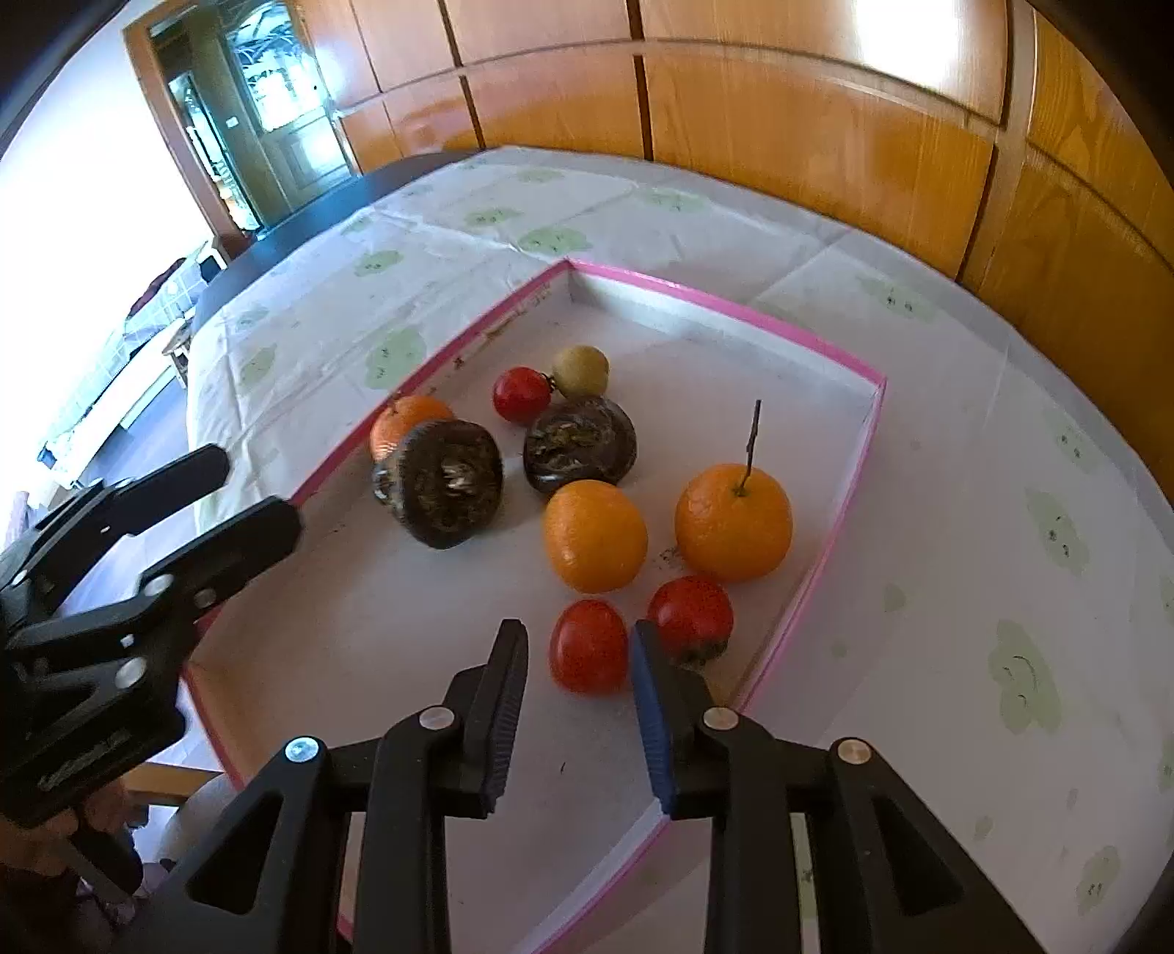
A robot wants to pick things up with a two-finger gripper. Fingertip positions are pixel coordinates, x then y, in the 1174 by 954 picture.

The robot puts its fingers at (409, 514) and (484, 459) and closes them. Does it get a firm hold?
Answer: No

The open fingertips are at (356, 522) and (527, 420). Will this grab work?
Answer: Yes

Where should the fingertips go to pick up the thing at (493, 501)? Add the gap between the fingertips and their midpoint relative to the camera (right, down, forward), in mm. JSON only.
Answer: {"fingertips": [[380, 550], [529, 445]], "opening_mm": 73, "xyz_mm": [-49, -6, 174]}

